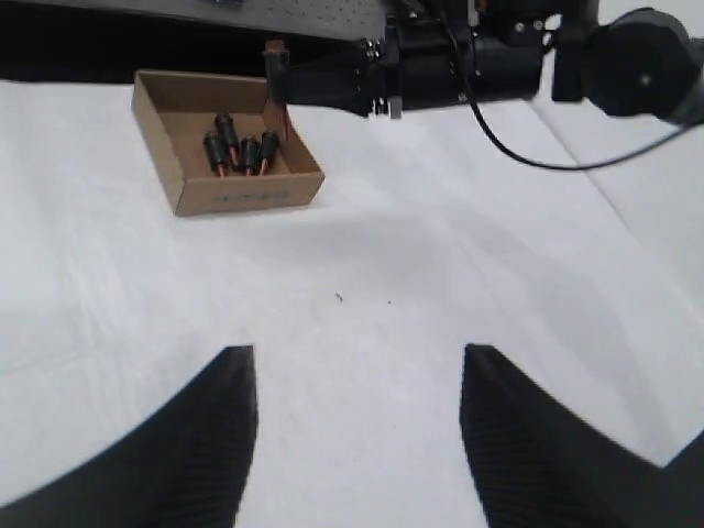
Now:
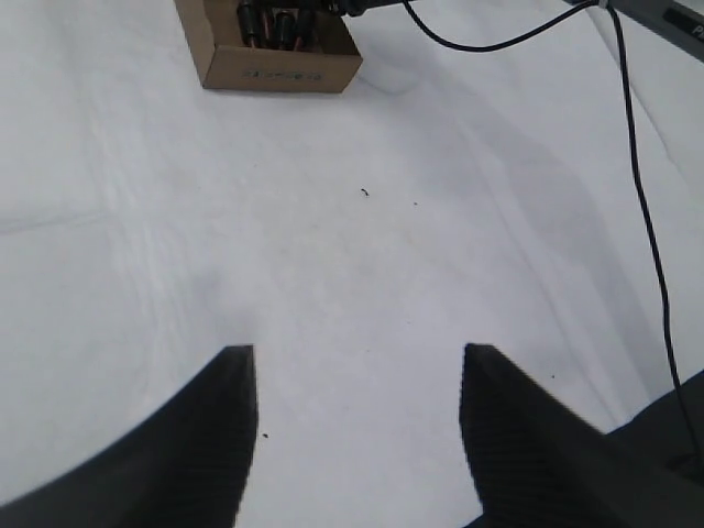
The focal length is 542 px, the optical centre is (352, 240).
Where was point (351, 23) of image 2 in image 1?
[311, 143]
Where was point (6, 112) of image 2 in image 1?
out of view
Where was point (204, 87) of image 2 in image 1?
[175, 215]
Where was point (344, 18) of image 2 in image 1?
[306, 139]
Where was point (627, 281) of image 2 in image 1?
[606, 358]
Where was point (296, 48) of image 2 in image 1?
[262, 172]
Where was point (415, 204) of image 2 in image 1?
[388, 304]
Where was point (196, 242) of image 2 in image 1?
[173, 369]
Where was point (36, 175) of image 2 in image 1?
[12, 319]
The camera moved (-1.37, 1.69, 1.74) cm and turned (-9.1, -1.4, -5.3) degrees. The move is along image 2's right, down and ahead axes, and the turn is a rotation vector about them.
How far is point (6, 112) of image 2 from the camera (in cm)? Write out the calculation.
Same point in image 1: out of view, so can't triangulate
Depth by eye ≈ 39.7 cm
